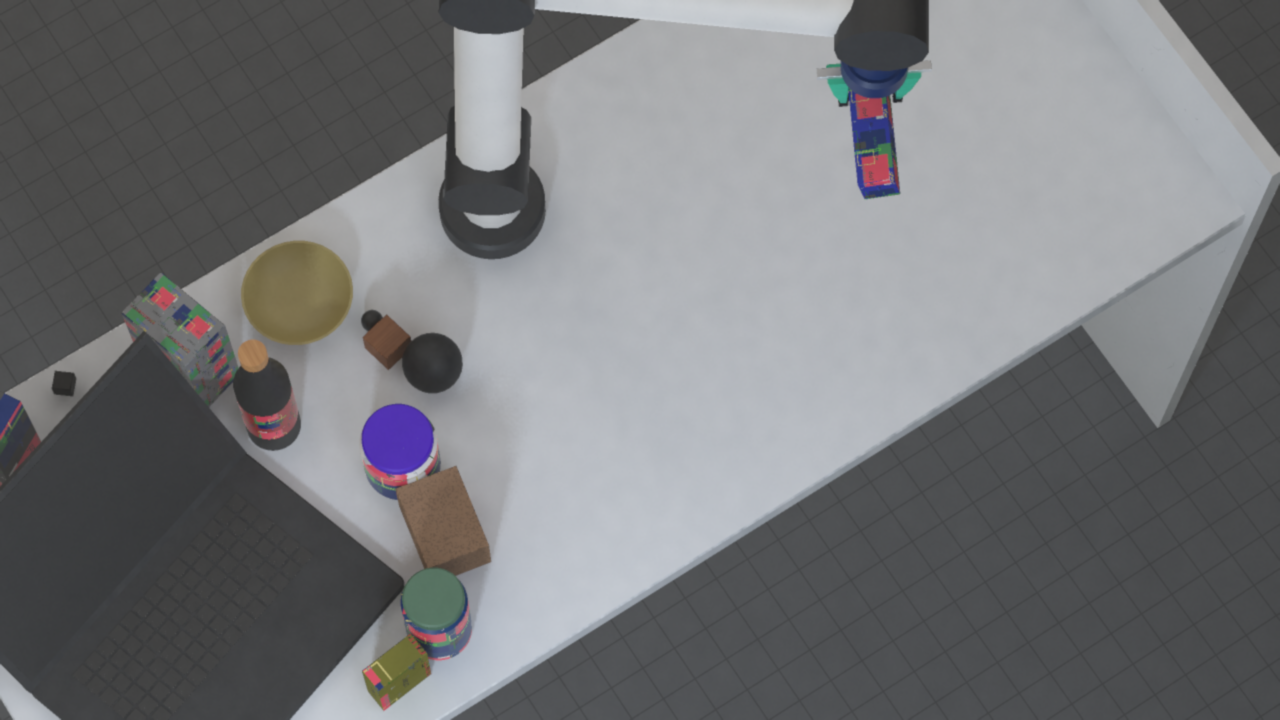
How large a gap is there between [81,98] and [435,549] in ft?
4.257

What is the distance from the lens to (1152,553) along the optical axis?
175.90 inches

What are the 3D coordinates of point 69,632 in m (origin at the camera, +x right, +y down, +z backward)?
(-0.608, 0.291, -3.653)

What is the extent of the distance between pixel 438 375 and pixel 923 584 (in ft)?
3.207

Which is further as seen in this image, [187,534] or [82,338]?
[82,338]

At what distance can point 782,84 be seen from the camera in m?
3.902

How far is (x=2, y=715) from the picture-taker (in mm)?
4389

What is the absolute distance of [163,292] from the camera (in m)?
3.646

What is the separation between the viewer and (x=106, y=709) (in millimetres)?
3639

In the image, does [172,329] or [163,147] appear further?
[163,147]

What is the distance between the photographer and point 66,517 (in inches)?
141.71

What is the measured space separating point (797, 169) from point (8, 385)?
1244mm

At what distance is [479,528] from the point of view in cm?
365.4

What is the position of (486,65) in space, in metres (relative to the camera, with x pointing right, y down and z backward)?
(-0.152, -0.292, -3.398)

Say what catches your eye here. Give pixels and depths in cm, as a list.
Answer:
- laptop (171, 564): 369.4 cm
- bowl (297, 292): 380.9 cm

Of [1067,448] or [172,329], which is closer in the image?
[172,329]

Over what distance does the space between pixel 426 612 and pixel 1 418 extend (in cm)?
48.9

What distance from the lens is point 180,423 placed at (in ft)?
12.011
